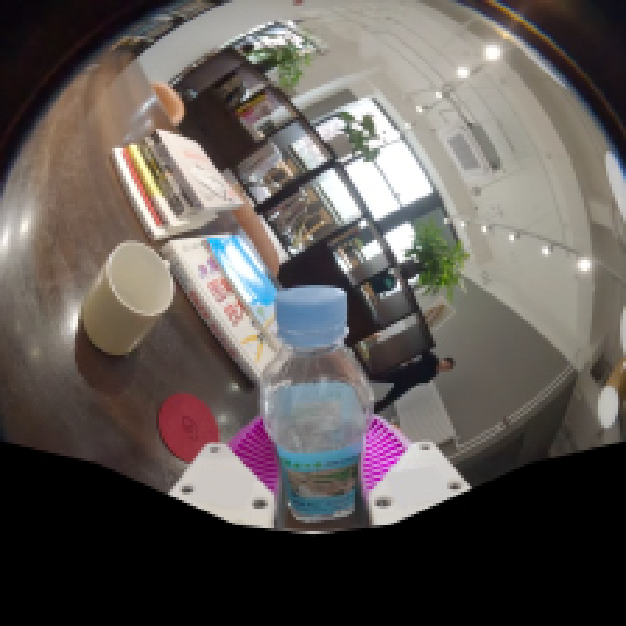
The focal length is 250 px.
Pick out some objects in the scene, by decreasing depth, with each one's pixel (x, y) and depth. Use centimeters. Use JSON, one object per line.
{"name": "white air conditioner", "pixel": [468, 146], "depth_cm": 222.1}
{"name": "green potted plant", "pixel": [440, 264], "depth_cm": 151.4}
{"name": "green potted plant", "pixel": [361, 135], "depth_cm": 135.0}
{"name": "dark wooden bookshelf", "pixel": [208, 118], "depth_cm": 110.9}
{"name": "white book", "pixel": [205, 185], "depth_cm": 39.3}
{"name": "white book", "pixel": [197, 272], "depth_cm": 35.2}
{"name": "red round coaster", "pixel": [185, 423], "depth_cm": 23.5}
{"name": "cream mug", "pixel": [132, 289], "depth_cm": 21.0}

